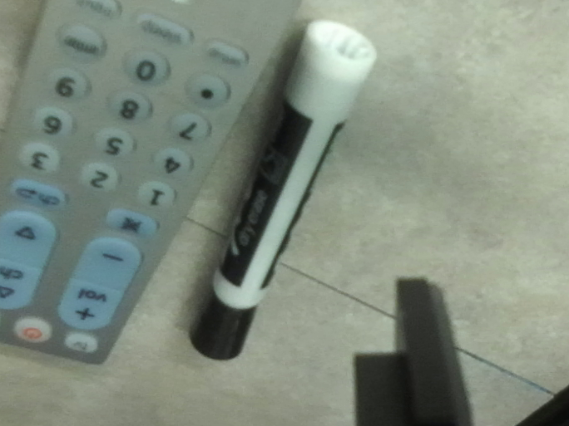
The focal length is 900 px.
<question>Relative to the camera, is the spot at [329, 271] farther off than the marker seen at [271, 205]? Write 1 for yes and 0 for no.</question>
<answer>1</answer>
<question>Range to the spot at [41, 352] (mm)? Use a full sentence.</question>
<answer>The z-distance from the camera to the spot at [41, 352] is 314 mm.</answer>
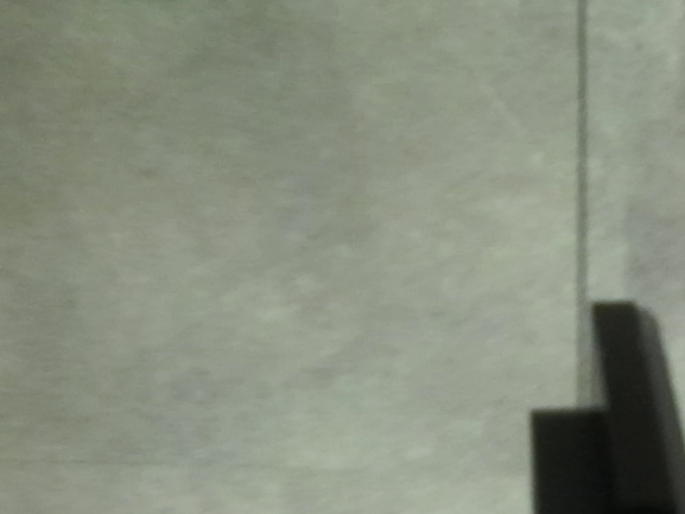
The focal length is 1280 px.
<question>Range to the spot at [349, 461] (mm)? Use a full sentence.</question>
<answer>The z-distance from the camera to the spot at [349, 461] is 296 mm.</answer>
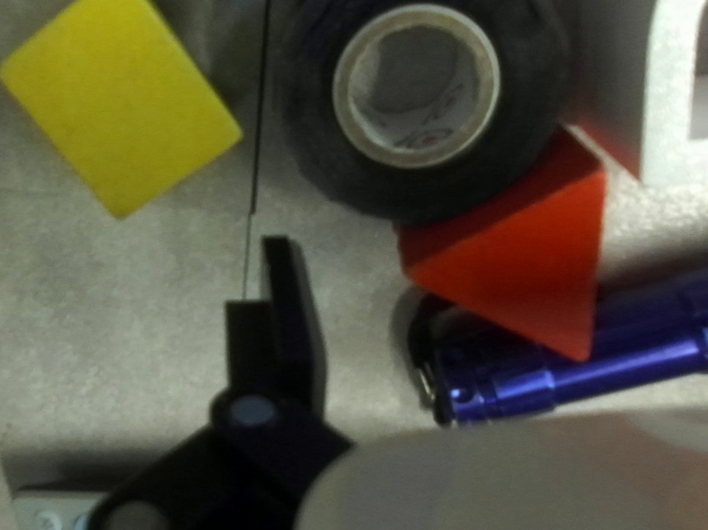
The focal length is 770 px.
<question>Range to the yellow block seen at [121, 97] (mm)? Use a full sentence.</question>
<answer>The z-distance from the camera to the yellow block seen at [121, 97] is 145 mm.</answer>
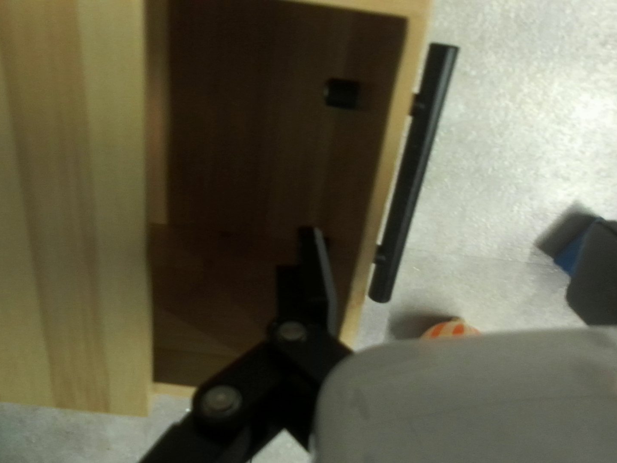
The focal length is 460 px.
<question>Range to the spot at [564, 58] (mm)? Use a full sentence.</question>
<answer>The z-distance from the camera to the spot at [564, 58] is 276 mm.</answer>
